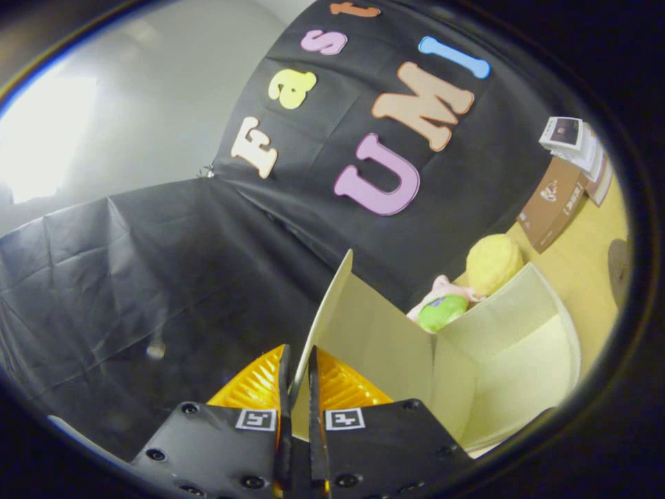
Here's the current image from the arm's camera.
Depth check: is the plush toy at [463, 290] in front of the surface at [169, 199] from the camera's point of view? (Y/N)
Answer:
Y
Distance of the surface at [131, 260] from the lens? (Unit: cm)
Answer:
49.5cm
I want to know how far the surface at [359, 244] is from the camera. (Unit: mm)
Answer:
1038mm
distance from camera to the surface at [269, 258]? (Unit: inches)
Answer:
33.7in
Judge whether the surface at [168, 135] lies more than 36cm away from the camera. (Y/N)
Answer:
Y
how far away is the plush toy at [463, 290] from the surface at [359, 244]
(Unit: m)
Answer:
0.580m
